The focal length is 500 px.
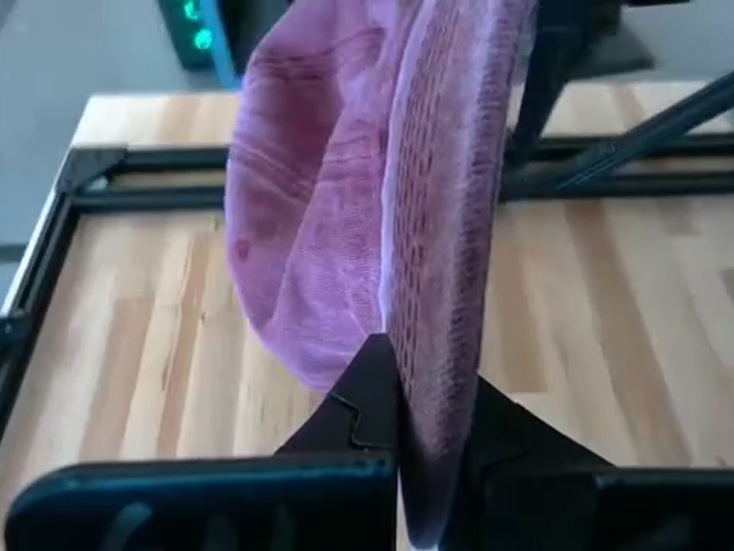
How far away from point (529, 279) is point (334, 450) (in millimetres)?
426

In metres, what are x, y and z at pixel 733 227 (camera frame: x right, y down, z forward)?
(0.363, -0.048, 0.480)

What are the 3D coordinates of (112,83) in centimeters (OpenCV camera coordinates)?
(-100.6, -75.8, 196.6)

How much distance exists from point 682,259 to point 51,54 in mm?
2473

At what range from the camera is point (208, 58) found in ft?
6.134

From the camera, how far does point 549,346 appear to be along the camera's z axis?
42.2 cm

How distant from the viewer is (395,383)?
0.083 meters

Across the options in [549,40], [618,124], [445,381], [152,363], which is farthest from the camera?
[618,124]

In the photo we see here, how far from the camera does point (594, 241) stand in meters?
0.477

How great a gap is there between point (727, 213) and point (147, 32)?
2297 mm

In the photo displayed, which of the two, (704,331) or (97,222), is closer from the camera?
(704,331)

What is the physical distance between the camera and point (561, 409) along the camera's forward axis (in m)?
0.393

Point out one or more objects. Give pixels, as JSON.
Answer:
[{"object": "hat", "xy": [343, 201]}]

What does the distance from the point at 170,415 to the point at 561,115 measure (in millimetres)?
509

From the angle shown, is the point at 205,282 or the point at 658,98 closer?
the point at 205,282

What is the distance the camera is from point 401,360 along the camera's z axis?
89mm

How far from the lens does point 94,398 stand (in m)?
0.407

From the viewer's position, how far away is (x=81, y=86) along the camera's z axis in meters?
1.968
